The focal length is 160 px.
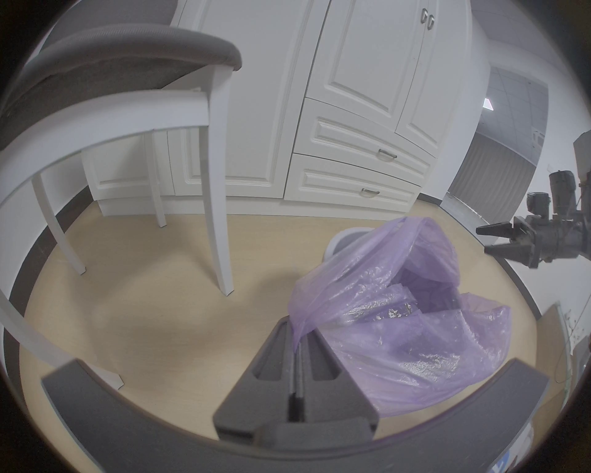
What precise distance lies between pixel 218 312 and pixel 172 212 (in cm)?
45.0

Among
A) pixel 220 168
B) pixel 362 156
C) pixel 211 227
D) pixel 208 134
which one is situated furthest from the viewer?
pixel 362 156

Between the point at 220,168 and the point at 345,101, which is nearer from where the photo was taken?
the point at 220,168

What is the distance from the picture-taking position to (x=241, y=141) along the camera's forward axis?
1.410 feet

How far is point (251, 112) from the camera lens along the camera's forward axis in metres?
0.381

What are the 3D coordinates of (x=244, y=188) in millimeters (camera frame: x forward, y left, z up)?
(537, 178, 173)

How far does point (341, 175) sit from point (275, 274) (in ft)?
1.482

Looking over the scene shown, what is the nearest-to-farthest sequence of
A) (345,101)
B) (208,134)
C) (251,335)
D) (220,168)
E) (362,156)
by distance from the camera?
(208,134) < (220,168) < (251,335) < (345,101) < (362,156)

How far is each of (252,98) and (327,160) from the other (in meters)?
0.324

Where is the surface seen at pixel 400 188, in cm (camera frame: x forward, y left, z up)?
(71.5, -54.3, 25.3)

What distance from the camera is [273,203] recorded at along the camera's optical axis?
617 millimetres

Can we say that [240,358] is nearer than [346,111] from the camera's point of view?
Yes

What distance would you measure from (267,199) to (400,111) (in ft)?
2.124

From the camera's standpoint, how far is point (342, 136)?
489mm

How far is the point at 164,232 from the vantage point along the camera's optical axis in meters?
0.448

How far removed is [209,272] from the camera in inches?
15.18

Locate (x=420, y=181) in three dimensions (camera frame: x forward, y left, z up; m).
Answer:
(0.717, -0.697, 0.307)

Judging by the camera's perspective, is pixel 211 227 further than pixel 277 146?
No

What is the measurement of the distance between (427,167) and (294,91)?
77.6 centimetres

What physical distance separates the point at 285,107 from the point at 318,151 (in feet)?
0.602

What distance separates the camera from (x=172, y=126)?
0.108 m

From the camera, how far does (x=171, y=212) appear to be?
0.515m

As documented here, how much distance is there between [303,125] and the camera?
0.441 metres
